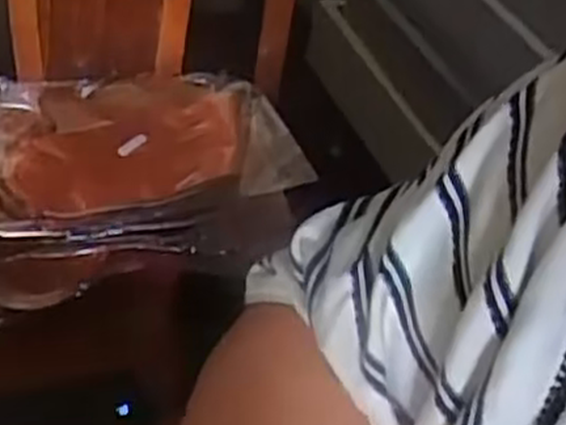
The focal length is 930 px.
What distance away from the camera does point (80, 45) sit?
3.337ft

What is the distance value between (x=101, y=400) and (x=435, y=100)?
4.661 ft

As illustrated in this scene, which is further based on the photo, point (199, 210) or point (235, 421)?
point (199, 210)

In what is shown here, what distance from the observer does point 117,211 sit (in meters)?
0.832

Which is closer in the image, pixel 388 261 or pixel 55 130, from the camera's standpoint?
pixel 388 261

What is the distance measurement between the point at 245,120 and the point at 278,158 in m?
0.107

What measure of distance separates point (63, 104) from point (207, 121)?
15.1cm

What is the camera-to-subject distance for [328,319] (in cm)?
35.1

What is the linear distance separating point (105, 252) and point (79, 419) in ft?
0.476

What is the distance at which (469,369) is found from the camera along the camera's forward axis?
30.1 cm

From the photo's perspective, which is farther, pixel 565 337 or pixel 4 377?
pixel 4 377

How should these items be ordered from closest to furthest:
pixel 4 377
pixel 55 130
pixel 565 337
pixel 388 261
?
pixel 565 337, pixel 388 261, pixel 4 377, pixel 55 130

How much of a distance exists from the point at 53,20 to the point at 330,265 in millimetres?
695

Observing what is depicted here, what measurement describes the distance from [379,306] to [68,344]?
53.6 centimetres

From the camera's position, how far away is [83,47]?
3.350ft

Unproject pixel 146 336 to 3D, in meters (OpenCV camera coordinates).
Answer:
(-0.123, 0.111, 0.828)

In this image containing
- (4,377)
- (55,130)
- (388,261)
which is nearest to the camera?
(388,261)

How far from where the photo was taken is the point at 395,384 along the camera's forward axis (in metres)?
0.342

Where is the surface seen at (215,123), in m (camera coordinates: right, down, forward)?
(-0.070, -0.092, 0.959)

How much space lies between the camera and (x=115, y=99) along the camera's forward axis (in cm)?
95.8

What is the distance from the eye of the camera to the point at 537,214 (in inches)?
10.79

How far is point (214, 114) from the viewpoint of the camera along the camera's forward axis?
0.971m

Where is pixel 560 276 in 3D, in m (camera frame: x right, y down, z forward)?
(0.077, 0.018, 0.265)
